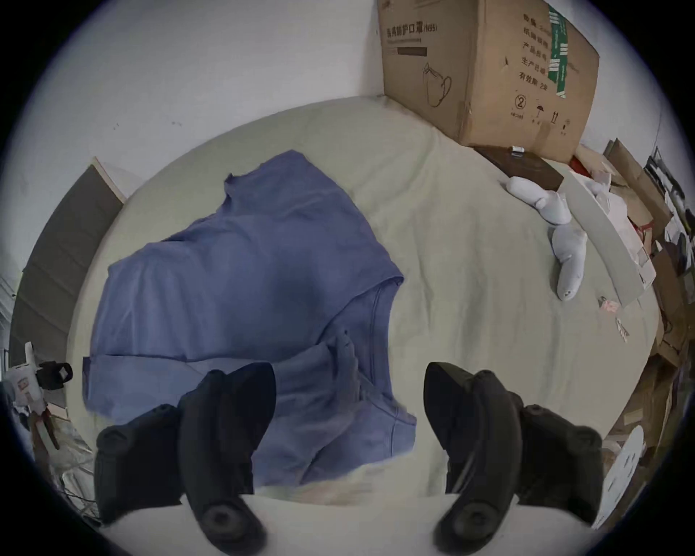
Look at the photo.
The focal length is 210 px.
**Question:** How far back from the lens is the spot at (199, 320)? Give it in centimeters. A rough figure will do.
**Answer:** about 20 centimeters

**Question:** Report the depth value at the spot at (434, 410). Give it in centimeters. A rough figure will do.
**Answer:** about 9 centimeters

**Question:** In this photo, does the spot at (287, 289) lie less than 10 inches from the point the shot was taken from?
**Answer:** yes

